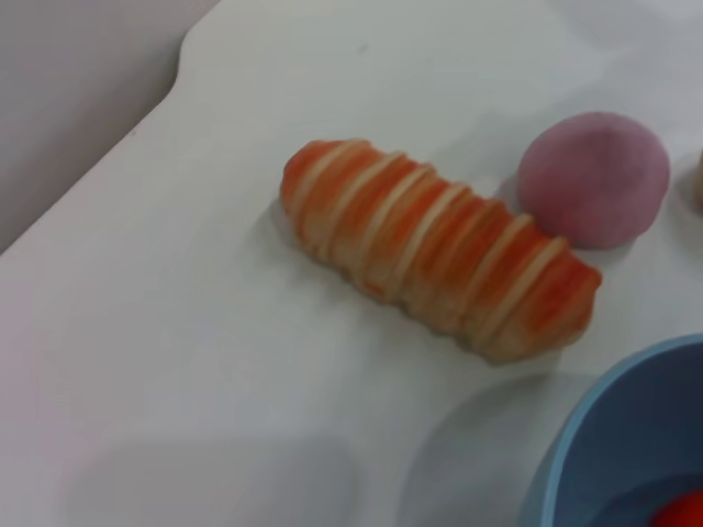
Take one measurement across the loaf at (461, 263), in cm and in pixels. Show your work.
Actual size ~ 14.4 cm
Opposite edges: (284, 169), (585, 329)
Size in the image = sqrt((585 - 284)**2 + (329 - 169)**2) = 341 px
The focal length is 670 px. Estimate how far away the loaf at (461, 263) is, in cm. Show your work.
Depth = focal length * actual size / size in the image = 670 * 14.4 / 341 = 28.3 cm
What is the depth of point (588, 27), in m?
0.41
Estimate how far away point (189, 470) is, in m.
0.26
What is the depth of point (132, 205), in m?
0.33
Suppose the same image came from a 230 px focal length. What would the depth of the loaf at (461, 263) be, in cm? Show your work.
Depth = focal length * actual size / size in the image = 230 * 14.4 / 341 = 9.7 cm
